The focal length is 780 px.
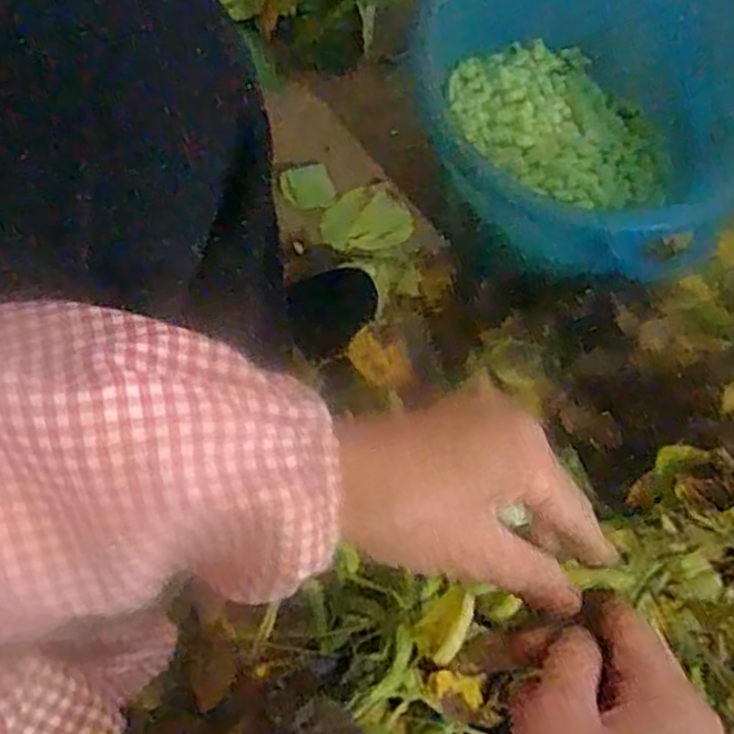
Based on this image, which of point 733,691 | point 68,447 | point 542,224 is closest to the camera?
point 68,447

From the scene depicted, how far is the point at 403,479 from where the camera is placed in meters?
0.261

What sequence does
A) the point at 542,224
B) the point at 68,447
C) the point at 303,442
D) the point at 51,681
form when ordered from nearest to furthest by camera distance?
the point at 68,447, the point at 303,442, the point at 51,681, the point at 542,224

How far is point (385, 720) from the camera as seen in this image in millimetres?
462

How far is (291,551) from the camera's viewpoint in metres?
0.240

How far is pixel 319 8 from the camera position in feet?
2.417

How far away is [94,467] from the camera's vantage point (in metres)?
0.221

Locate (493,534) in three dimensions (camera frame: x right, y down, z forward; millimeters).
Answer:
(45, 59, 275)

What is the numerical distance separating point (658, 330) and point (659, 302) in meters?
0.028

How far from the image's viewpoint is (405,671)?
1.503 ft

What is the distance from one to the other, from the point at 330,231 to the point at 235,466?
50.5 centimetres

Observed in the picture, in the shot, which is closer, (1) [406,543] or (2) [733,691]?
(1) [406,543]

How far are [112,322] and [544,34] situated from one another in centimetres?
51.0

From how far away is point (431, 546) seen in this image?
26.7cm

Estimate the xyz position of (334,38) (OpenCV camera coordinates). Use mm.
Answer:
(-31, -317, 739)

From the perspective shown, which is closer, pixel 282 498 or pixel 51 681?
pixel 282 498

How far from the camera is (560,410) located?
59.3cm

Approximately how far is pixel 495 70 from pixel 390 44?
0.502 feet

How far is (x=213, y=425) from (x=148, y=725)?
30.4 centimetres

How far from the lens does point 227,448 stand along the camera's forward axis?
231mm

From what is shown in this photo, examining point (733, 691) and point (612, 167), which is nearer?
point (733, 691)

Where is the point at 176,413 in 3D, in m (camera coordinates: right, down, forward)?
(-0.055, 0.013, 0.226)

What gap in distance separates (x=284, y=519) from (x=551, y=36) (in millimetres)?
540
